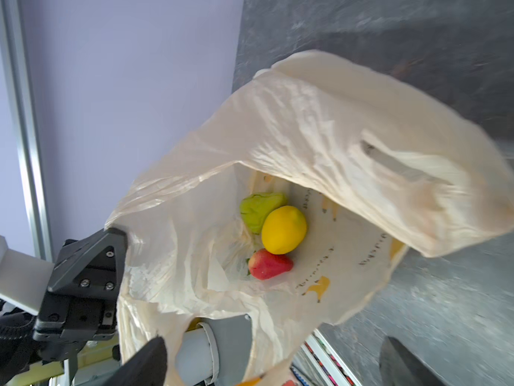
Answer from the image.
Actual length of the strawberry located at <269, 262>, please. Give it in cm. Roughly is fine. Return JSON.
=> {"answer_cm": 7}
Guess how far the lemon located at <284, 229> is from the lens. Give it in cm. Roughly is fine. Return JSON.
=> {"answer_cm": 37}
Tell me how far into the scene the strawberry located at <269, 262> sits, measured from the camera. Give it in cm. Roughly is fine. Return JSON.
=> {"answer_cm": 40}
